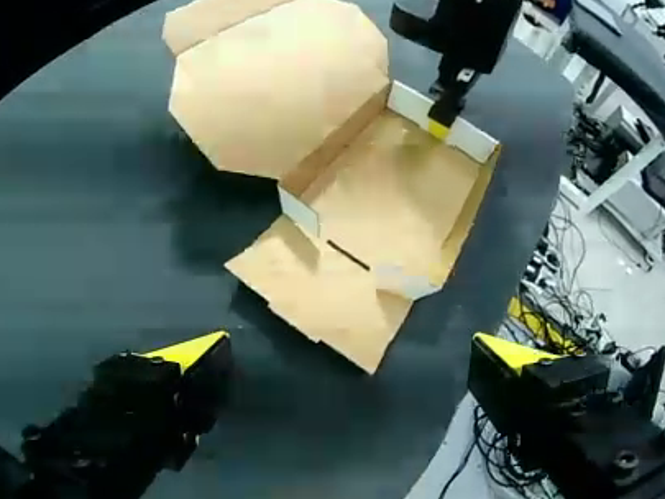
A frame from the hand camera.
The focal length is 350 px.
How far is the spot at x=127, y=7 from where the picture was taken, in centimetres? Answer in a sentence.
The distance between the lens and the spot at x=127, y=7 is 70.8 centimetres.

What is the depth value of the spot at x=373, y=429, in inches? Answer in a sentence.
The distance between the lens and the spot at x=373, y=429 is 9.5 inches.

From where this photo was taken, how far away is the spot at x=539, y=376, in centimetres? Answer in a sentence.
From the viewpoint of this photo, the spot at x=539, y=376 is 7.1 centimetres away.

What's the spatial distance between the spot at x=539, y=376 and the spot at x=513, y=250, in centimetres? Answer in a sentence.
From the spot at x=539, y=376 to the spot at x=513, y=250 it is 29.4 centimetres.

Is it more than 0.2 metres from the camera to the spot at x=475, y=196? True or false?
True

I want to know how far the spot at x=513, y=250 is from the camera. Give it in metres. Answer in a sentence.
The distance between the lens and the spot at x=513, y=250 is 0.329 metres.

